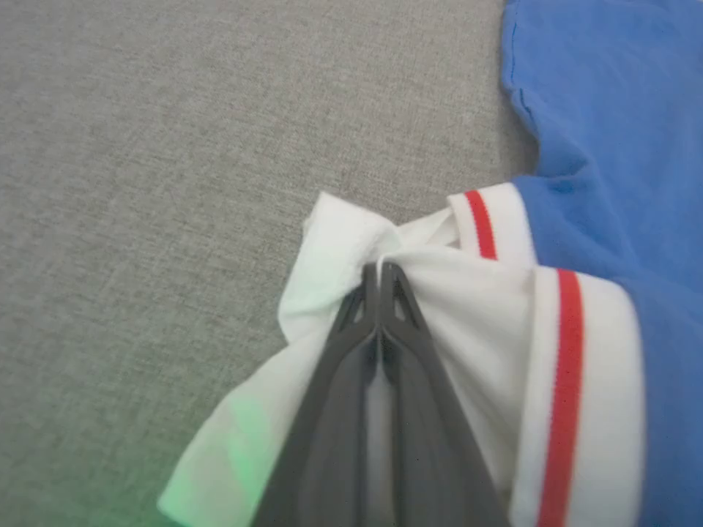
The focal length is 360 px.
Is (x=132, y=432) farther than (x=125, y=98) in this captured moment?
No

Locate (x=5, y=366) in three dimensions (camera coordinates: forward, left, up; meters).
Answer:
(0.086, 0.083, -0.025)

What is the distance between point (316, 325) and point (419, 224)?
4.4 cm

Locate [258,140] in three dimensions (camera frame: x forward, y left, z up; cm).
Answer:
(12.1, 3.1, 4.2)

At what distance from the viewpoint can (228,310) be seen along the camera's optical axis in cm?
9.5

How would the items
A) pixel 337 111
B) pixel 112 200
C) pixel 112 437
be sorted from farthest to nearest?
pixel 337 111 > pixel 112 200 > pixel 112 437

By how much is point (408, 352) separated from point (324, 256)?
3.8cm

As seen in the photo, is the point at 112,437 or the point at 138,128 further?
the point at 138,128

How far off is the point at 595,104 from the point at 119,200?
0.606 feet

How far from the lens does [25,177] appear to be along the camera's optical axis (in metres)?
0.108

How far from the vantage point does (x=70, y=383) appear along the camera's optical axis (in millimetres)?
86

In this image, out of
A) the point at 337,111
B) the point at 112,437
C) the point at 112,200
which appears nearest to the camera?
the point at 112,437

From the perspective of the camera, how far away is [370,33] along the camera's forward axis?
155 mm

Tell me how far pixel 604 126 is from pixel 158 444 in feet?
0.605

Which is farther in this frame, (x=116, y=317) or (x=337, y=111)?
(x=337, y=111)

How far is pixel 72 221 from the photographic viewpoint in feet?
0.337

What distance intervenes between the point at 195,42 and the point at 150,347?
124 millimetres

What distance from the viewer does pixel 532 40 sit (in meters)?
0.163

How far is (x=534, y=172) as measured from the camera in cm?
12.3

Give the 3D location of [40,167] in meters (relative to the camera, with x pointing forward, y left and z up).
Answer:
(0.110, 0.096, 0.030)

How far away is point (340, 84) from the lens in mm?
137

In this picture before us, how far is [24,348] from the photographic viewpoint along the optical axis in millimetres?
88

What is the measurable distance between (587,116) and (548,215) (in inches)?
2.81
